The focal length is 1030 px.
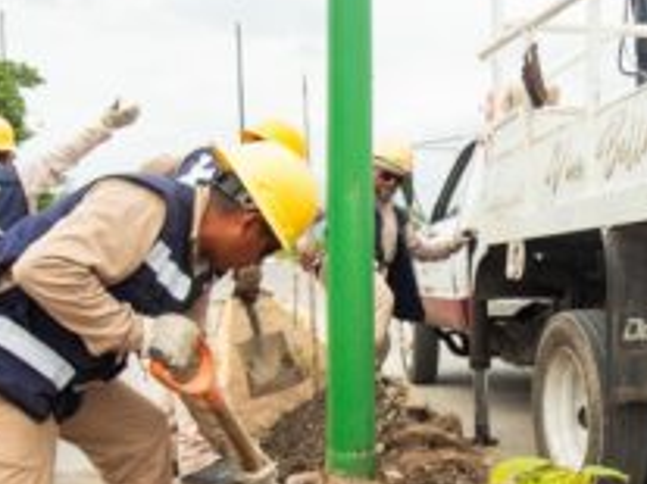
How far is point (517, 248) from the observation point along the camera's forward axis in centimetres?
539

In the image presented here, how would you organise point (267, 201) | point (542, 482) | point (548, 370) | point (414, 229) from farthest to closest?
point (414, 229)
point (548, 370)
point (267, 201)
point (542, 482)

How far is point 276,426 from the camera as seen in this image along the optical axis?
20.4 ft

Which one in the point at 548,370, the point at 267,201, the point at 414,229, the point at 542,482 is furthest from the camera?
the point at 414,229

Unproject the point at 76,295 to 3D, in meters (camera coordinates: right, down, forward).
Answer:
(-0.56, 0.13, 2.48)

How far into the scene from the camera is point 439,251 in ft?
20.4

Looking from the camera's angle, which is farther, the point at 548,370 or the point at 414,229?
the point at 414,229

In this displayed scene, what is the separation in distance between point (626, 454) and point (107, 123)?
3257 millimetres

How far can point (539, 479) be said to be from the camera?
1.82 metres

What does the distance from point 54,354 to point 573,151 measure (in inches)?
120

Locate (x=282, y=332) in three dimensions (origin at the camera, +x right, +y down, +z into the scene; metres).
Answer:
(-0.27, 0.66, 7.37)

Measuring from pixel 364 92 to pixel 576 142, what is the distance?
1.60m

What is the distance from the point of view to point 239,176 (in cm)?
269

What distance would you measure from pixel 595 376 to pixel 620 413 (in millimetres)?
193

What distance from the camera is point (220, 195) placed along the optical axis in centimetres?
275

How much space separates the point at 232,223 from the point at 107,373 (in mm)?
570

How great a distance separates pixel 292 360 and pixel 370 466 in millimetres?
3602

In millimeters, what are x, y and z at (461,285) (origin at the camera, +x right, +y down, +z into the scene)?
(983, 314, 7197)

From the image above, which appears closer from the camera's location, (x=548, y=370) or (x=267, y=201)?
(x=267, y=201)

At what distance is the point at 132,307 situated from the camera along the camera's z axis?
282cm

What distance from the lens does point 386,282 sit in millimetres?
5657

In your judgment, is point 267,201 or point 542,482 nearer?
point 542,482

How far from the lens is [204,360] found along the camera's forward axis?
2.87m
